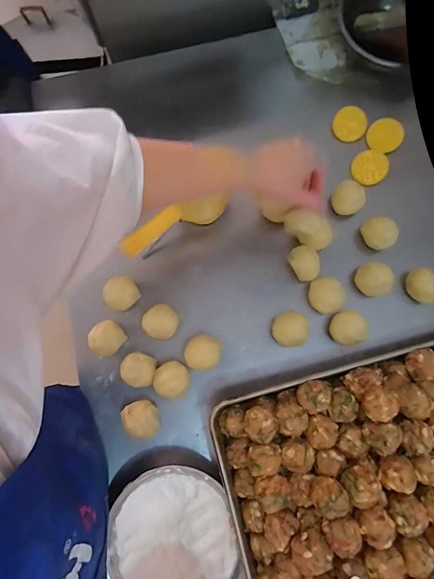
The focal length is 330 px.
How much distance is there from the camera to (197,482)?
0.471m

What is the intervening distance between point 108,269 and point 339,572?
0.509m

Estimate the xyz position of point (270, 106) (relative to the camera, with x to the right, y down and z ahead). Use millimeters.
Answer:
(117, -401, 718)

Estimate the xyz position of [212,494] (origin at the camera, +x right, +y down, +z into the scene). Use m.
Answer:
(-0.006, 0.291, 0.465)

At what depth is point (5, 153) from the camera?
0.225 metres

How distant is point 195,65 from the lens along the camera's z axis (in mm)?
712

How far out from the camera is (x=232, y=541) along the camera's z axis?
44.5cm

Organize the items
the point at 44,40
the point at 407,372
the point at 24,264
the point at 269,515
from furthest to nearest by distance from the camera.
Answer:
the point at 44,40 → the point at 407,372 → the point at 269,515 → the point at 24,264

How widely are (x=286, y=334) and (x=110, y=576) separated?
16.04 inches

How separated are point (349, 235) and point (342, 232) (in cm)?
1.3

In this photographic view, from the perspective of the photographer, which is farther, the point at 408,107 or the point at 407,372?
the point at 408,107

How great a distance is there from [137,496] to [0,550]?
312mm

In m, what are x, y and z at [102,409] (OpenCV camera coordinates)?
(-0.181, 0.189, 0.516)

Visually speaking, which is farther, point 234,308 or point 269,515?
point 234,308

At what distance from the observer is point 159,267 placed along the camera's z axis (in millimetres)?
594

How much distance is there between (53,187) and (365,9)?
28.22 inches

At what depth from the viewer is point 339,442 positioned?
444 millimetres

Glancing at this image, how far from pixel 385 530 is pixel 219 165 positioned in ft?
1.577

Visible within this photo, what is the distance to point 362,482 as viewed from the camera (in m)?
0.403

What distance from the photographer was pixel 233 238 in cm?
59.4

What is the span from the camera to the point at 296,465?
43.8cm

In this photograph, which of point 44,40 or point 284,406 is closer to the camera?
point 284,406

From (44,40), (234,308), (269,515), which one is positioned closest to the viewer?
(269,515)
